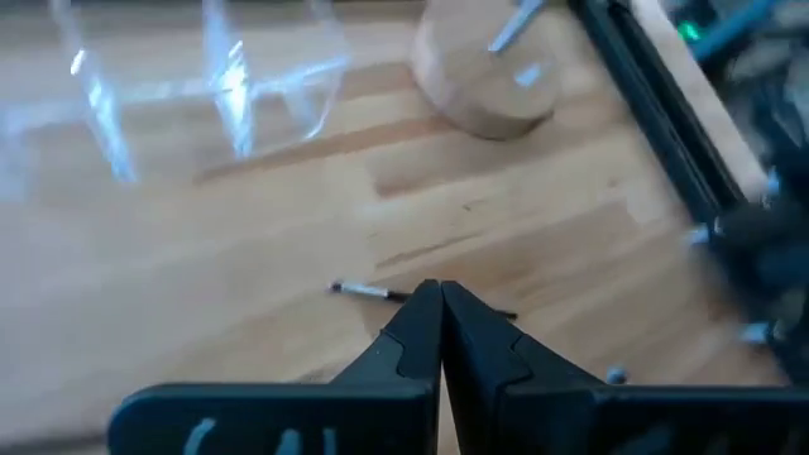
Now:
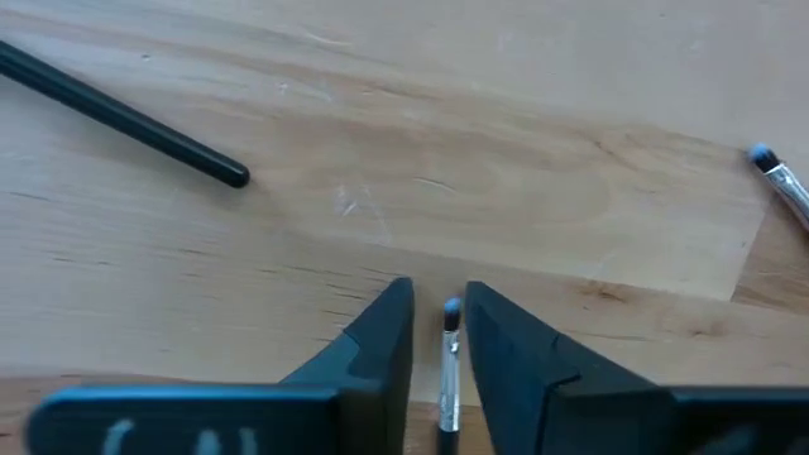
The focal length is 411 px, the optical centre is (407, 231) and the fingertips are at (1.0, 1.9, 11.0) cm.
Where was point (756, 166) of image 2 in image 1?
[335, 290]
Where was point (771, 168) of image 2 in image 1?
[341, 287]
